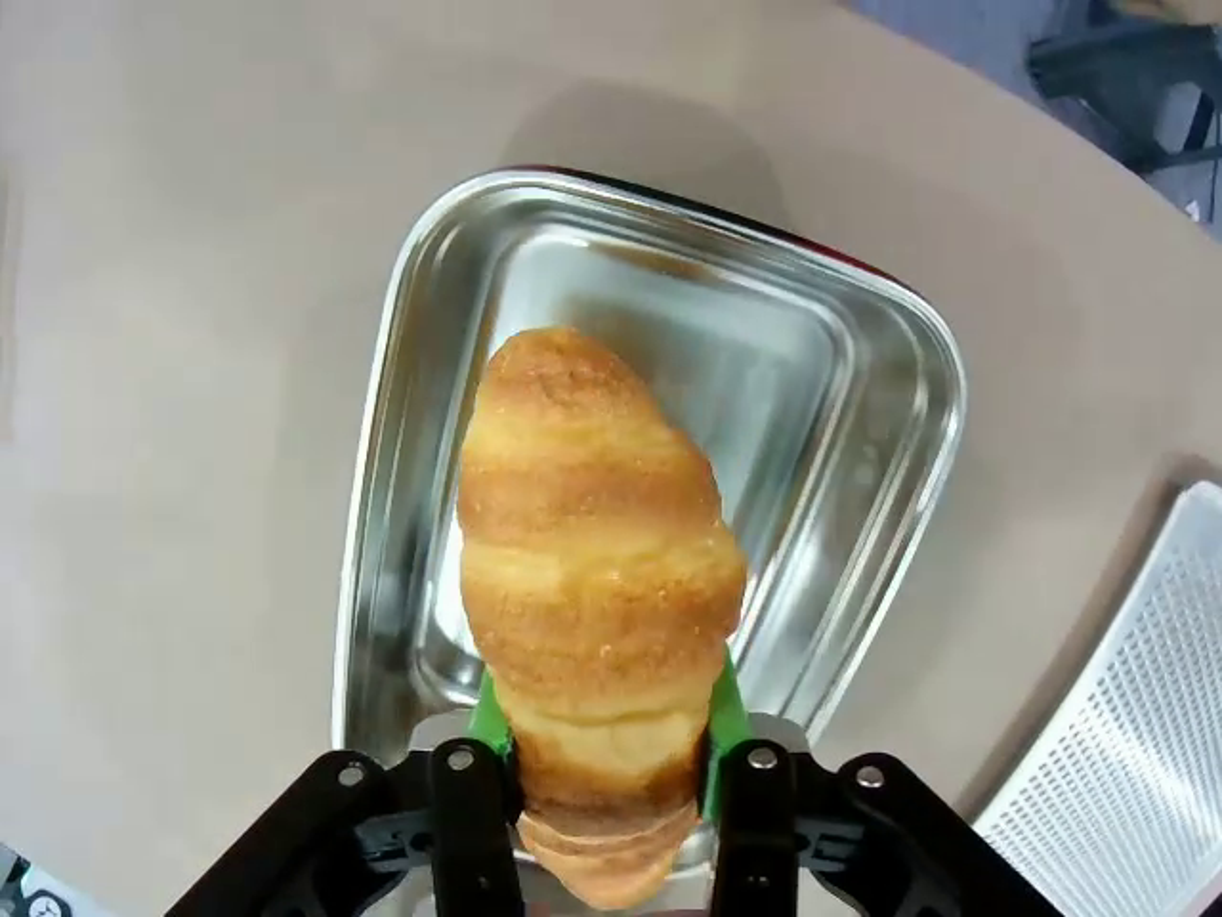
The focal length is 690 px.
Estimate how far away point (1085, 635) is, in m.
0.225
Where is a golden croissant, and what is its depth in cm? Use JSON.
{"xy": [596, 574], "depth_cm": 10.3}
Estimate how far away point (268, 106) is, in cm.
16.7
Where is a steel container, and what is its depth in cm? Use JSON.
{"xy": [869, 459], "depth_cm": 17.6}
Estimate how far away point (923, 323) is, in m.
0.136
